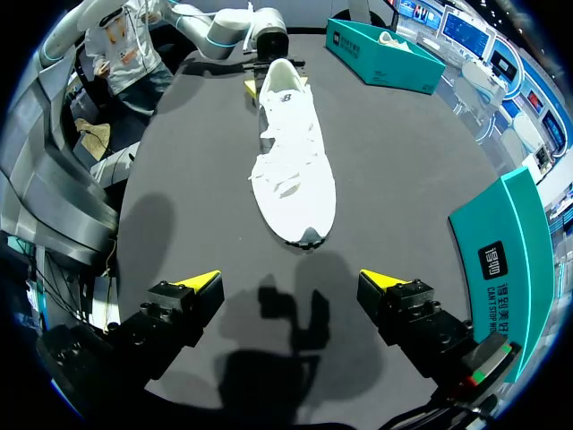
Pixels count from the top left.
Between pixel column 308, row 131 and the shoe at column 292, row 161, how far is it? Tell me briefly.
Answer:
I get 1.9 inches.
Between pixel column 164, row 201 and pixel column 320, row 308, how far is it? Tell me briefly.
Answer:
I get 11.7 inches.
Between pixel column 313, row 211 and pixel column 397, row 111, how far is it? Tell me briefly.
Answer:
I get 15.2 inches.
